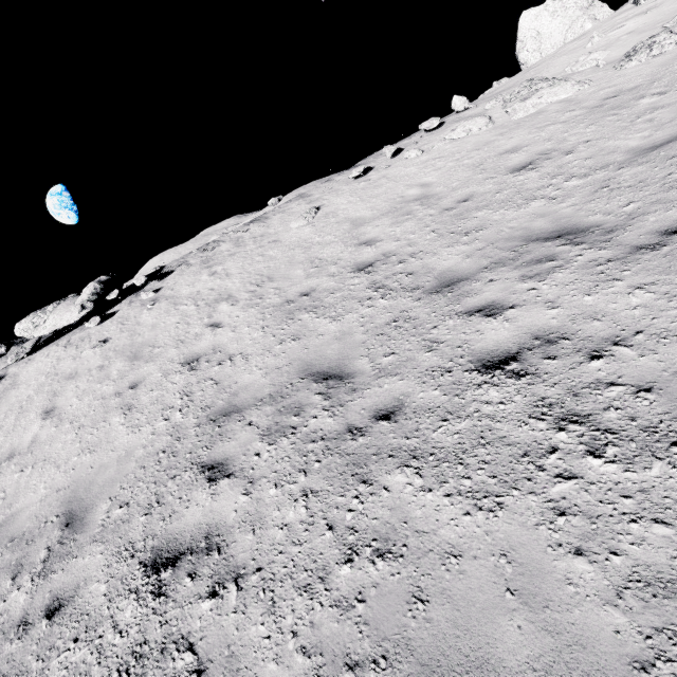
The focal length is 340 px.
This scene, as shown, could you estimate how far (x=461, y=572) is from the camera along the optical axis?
2.34 metres

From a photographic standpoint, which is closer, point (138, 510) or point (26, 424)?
point (138, 510)

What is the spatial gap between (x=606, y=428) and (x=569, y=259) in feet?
9.16

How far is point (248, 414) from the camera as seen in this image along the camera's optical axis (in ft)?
16.6

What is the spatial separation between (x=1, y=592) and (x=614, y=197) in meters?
10.1

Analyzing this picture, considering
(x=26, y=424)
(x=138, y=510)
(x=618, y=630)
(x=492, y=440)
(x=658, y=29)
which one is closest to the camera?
(x=618, y=630)

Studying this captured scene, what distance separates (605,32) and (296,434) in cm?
1574

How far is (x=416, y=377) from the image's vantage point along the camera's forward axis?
4164 millimetres

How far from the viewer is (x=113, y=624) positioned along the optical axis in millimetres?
3180

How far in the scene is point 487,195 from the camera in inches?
289

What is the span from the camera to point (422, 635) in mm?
2150

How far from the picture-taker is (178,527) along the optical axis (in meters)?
3.81

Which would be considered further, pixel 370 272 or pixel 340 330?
pixel 370 272

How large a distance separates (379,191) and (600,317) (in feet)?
26.3

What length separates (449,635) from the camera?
2.09 m

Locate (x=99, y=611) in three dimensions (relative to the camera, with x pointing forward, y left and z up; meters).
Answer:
(3.36, 2.37, -2.71)

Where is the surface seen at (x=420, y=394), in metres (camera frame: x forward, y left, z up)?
(3.90, -0.94, -0.64)

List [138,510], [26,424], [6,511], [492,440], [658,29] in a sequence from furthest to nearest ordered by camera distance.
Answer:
1. [658,29]
2. [26,424]
3. [6,511]
4. [138,510]
5. [492,440]

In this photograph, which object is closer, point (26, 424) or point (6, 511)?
point (6, 511)

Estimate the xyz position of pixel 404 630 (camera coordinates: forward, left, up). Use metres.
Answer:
(2.21, -0.43, -1.91)

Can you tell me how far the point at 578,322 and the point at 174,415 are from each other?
241 inches

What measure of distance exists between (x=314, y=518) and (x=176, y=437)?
3.25 metres

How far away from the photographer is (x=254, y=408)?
16.8 feet
